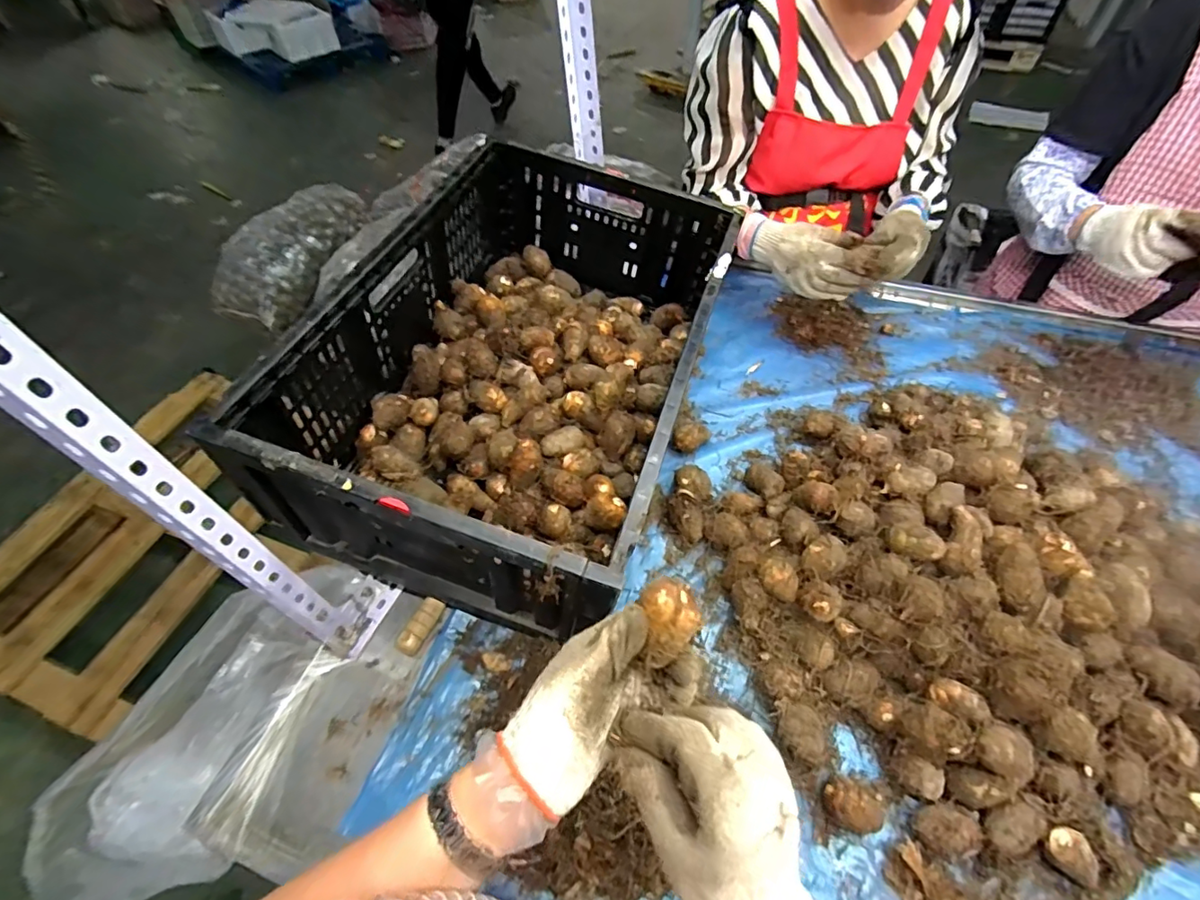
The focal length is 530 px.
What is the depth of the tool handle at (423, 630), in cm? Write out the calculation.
Opposite edges: (439, 600), (403, 653)
Actual size ≈ 7.5 cm
Size in the image = √((439 - 403)² + (653 - 600)²) = 64 px
Distance from the camera = focal length × actual size / size in the image = 530 × 7.5 / 64 = 62.1 cm
